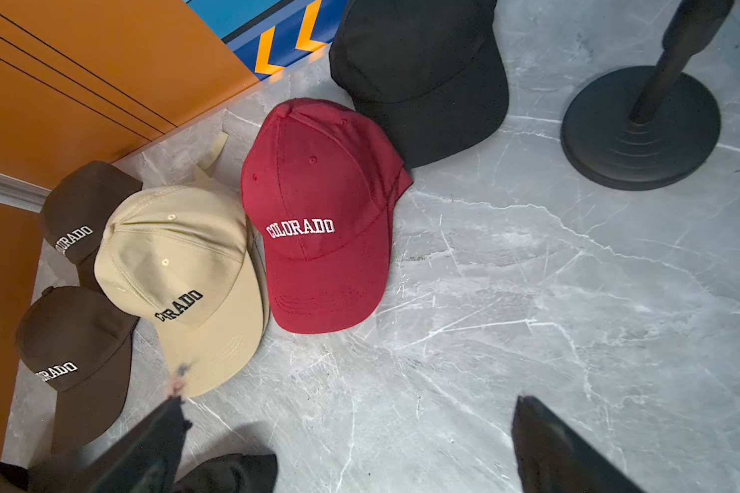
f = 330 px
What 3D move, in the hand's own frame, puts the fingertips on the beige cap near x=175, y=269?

left 21.1 cm, down 13.4 cm and forward 27.4 cm

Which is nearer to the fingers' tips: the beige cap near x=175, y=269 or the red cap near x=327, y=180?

red cap

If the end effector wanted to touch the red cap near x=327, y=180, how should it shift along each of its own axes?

left 2.4 cm, down 2.3 cm and forward 25.6 cm

